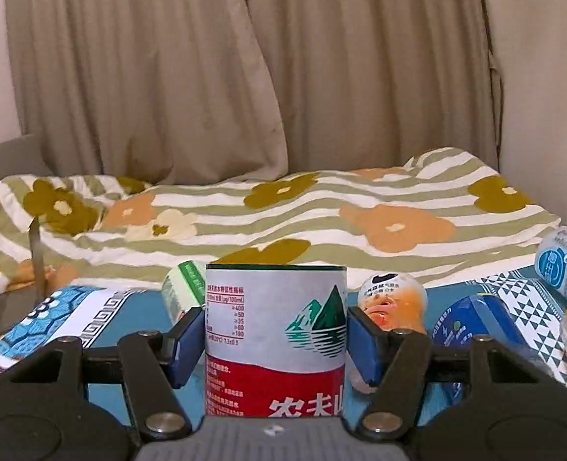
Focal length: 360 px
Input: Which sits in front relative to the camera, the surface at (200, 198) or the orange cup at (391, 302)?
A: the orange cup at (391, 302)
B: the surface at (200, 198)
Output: A
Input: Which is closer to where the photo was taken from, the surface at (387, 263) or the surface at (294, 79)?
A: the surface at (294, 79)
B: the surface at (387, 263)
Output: B
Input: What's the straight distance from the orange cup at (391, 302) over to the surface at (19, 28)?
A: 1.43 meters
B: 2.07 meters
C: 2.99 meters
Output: B
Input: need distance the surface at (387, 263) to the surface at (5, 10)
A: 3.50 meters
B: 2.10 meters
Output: B
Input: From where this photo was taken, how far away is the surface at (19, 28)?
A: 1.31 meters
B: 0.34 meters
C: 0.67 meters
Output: A
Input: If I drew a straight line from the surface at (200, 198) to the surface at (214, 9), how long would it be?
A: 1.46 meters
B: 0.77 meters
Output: B
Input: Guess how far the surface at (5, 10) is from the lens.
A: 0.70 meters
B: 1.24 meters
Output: B
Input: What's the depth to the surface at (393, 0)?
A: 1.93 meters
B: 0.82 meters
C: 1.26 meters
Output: C
